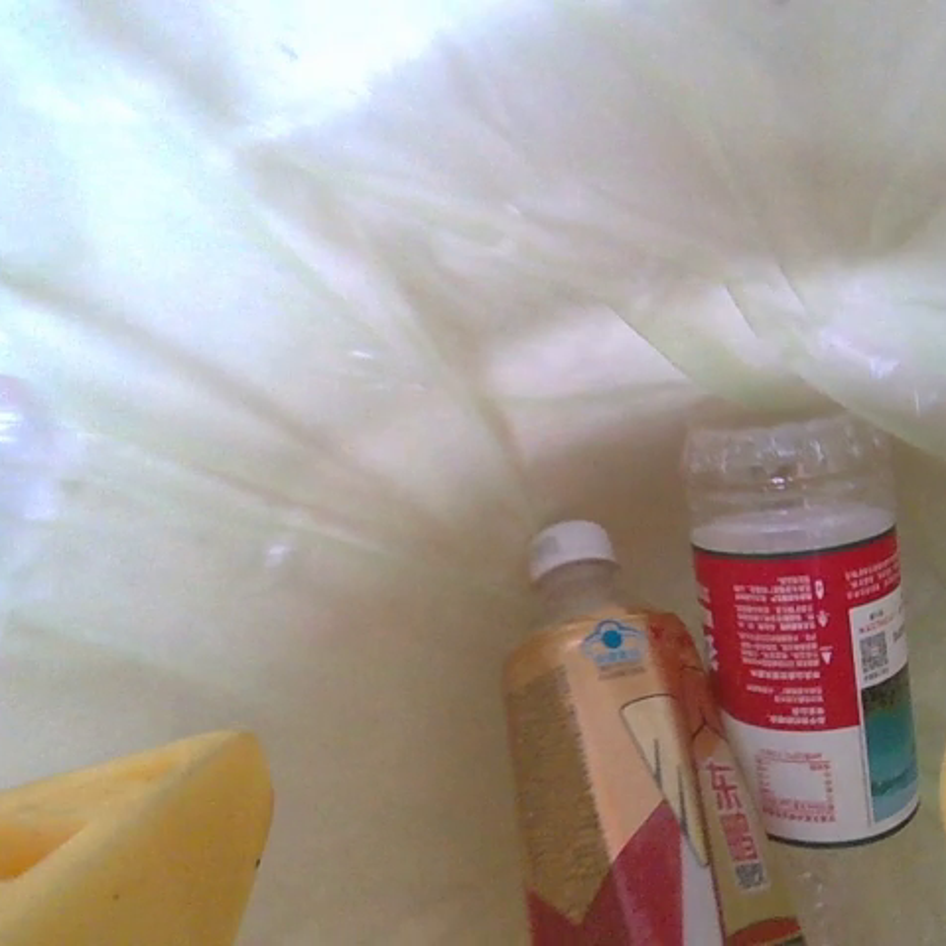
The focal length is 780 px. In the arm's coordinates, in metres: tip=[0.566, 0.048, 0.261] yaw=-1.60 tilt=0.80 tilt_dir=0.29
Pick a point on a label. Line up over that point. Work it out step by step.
Label: pixel (803, 625)
Where the gripper would land: (759, 732)
Offset right in the picture: about 0.016 m
Offset up in the picture: about 0.028 m
Picture right, in the arm's axes = (cos(yaw), sin(yaw)) = (cos(-1.60), sin(-1.60)) = (-0.029, -1.000)
Picture up, in the arm's axes = (-sin(yaw), cos(yaw)) = (1.000, -0.029)
Move = offset right * picture right + offset up * picture up = 0.016 * (-0.029, -1.000) + 0.028 * (1.000, -0.029) = (0.028, -0.017) m
Goal = tip + move = (0.566, 0.048) + (0.028, -0.017) = (0.594, 0.031) m
Length of the move = sqrt(0.028^2 + (-0.017)^2) = 0.033 m
Lined up before the move (within 0.02 m)? 0.033 >= 0.02, so no
